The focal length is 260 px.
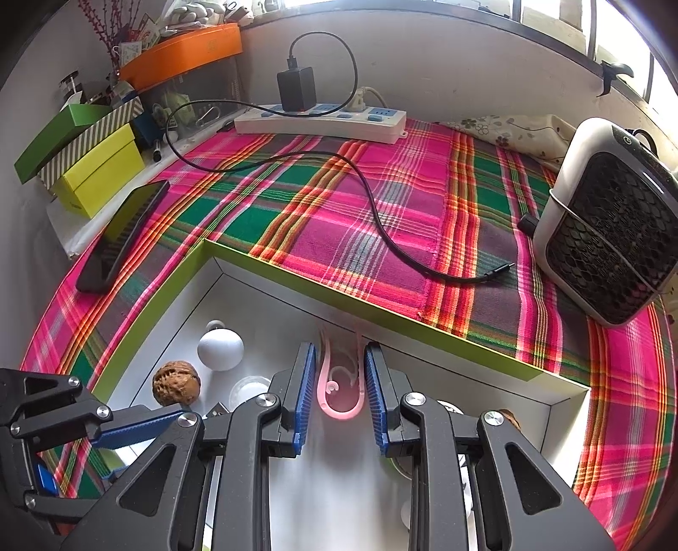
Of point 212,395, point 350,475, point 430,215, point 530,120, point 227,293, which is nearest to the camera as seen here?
point 350,475

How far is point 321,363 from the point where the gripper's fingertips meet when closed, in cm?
1.0

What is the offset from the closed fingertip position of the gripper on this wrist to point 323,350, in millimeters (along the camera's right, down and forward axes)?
(-8, -2, 5)

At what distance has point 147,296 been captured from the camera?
170 millimetres

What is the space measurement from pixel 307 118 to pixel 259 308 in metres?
0.271

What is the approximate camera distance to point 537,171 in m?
0.254

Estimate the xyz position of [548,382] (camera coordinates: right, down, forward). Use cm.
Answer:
(10.2, 4.7, 8.8)

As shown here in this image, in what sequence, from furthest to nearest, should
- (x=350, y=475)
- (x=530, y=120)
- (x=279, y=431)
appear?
(x=530, y=120) → (x=350, y=475) → (x=279, y=431)

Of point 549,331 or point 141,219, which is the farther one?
point 141,219

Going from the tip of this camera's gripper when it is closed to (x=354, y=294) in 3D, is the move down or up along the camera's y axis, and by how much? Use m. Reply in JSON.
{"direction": "up", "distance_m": 0.030}

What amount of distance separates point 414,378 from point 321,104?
383 millimetres

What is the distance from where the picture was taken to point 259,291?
16.1 cm

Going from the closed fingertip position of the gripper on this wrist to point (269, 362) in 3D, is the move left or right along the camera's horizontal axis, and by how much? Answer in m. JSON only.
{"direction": "left", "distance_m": 0.038}

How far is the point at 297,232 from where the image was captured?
0.623ft

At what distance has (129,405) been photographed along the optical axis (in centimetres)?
11.5

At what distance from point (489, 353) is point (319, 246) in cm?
12.8

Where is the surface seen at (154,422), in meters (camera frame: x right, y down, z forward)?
(-0.084, 0.063, 0.085)

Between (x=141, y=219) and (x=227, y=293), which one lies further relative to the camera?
(x=141, y=219)

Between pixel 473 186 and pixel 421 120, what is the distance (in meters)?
0.223

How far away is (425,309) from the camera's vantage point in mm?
149

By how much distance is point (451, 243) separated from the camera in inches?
7.11

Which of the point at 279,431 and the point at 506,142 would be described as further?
the point at 506,142

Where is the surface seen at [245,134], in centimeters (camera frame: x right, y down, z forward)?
(-14.3, -23.4, 34.0)

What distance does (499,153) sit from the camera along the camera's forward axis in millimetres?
276

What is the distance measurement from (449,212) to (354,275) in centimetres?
10.6

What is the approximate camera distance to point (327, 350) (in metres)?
0.131

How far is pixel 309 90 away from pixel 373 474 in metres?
0.416
